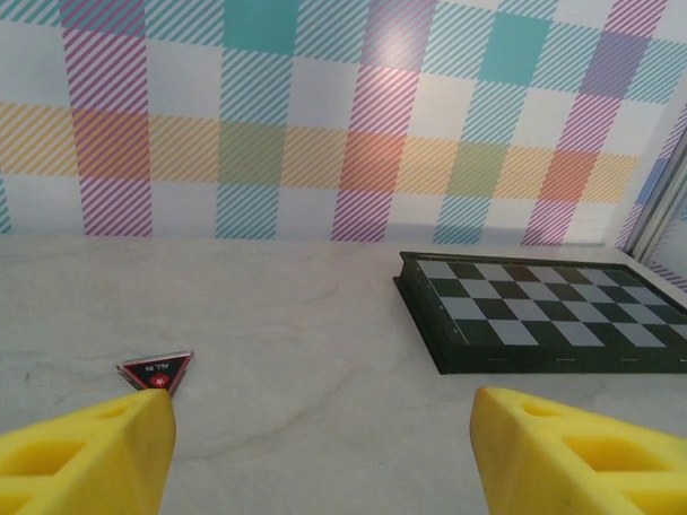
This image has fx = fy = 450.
- what side of the gripper is the red triangle on, horizontally speaking, in this image?
= left
- When the red triangle is moved to the checkerboard at column 489, row 314, does it go right or left in the photo?
= right
- So if the arm pushes the gripper 0.1 m forward, do the fingertips end up past the red triangle or not? (Y/N)
= N.
